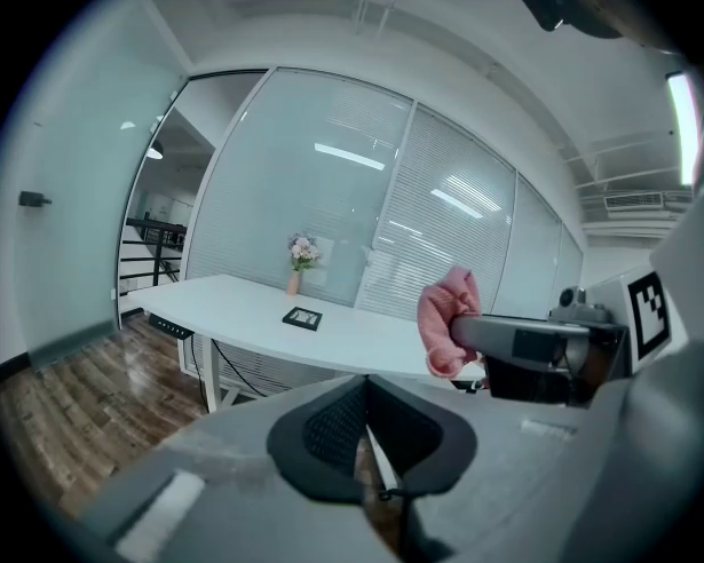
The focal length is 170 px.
1. Does the point at (x=450, y=393) appear deeper in the image than the point at (x=492, y=220)?
No.
2. Judging from the image, how far is the point at (x=358, y=171) from the point at (x=273, y=307)?
Around 86.8cm.
3. The point at (x=378, y=179) vs the point at (x=273, y=307): is the first one farther from the camera?
Yes.
4. How much distance lies between the point at (x=378, y=179) and the point at (x=492, y=220), point to point?
Around 91.3cm.
